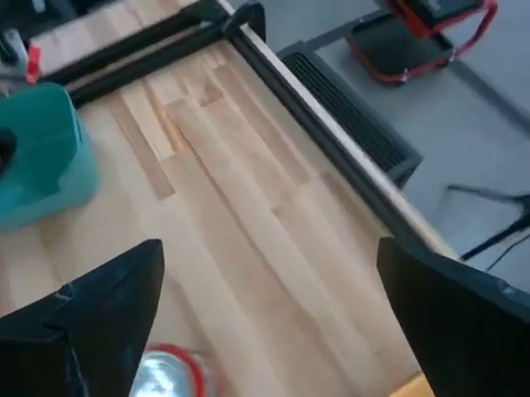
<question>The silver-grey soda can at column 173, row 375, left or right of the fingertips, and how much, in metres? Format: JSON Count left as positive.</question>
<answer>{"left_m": 0.061}</answer>
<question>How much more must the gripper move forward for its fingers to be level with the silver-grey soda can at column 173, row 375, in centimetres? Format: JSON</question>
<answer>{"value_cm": 9.3}</answer>
